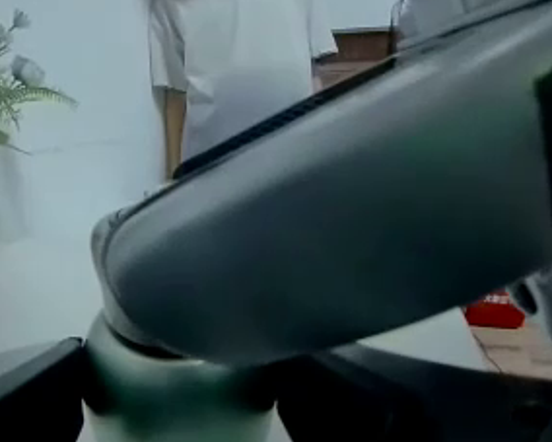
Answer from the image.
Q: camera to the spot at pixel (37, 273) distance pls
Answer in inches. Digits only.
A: 10.8
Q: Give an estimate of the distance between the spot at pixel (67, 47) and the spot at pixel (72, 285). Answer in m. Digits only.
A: 0.436
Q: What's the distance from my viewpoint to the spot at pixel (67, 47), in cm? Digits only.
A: 38.2
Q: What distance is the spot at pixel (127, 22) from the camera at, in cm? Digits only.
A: 52.7
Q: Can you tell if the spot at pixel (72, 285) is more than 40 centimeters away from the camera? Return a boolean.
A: false
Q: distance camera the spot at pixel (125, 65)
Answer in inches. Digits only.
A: 21.5
